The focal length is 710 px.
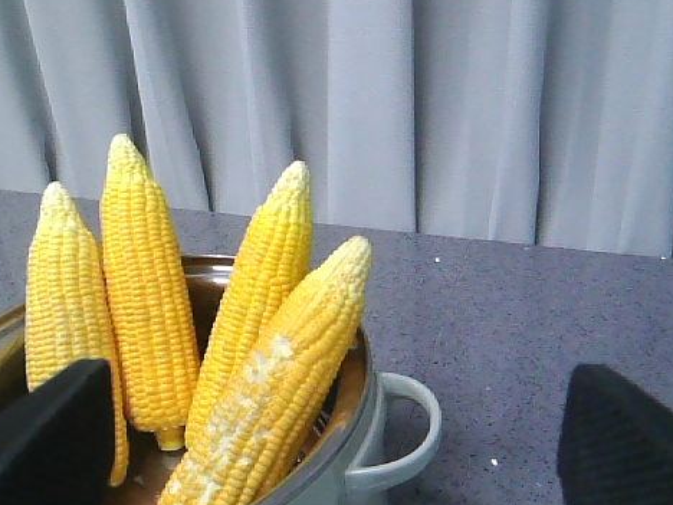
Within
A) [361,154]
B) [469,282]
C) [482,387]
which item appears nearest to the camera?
[482,387]

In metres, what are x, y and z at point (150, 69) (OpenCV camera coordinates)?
(-0.199, -0.196, 0.763)

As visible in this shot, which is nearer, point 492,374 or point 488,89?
point 492,374

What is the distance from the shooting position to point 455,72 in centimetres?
68.6

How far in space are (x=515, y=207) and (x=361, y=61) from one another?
0.213 metres

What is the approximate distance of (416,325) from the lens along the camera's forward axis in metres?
0.625

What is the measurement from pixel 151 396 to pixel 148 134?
470 millimetres

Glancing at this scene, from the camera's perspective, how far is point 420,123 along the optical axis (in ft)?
2.347

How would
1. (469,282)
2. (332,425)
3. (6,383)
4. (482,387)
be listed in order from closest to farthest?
(332,425)
(6,383)
(482,387)
(469,282)

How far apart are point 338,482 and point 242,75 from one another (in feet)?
1.754

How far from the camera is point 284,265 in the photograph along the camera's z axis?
0.402 m

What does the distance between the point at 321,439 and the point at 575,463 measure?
8.93 inches

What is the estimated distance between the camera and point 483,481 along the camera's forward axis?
470 mm

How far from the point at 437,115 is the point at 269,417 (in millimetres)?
443

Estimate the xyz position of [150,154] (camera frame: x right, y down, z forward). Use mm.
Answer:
(-216, -114, 831)

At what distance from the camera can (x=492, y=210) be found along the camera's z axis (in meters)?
0.732

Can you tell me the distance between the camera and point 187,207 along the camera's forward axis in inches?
33.66

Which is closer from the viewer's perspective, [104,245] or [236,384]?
[236,384]

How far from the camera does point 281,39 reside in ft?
2.341

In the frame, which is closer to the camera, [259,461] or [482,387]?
[259,461]

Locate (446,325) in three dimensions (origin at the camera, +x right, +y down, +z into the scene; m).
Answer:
(0.096, 0.064, 0.623)

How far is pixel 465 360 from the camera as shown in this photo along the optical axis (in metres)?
0.580

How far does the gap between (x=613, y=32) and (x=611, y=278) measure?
0.224 metres
